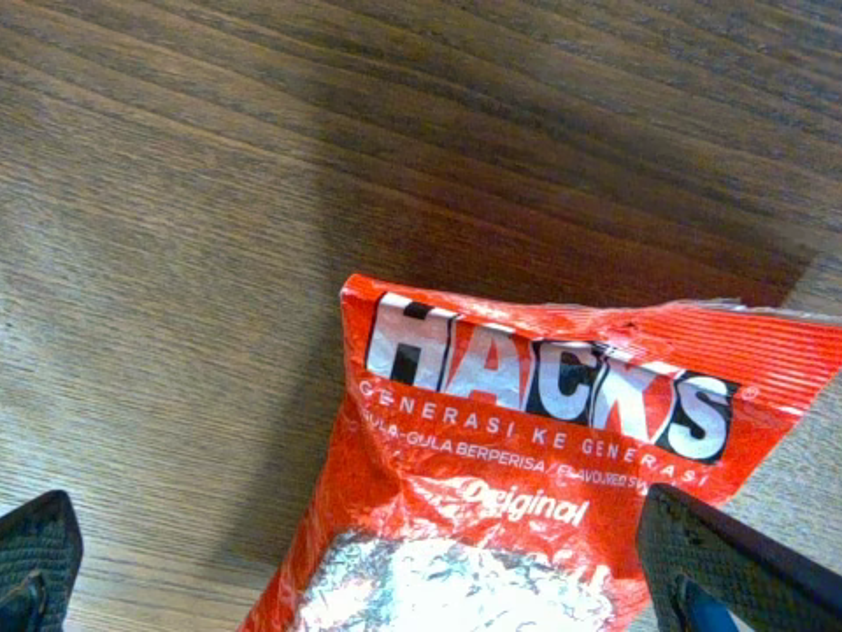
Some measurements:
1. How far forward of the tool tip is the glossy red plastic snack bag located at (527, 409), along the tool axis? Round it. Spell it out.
three centimetres
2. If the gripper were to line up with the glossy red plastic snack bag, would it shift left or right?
right
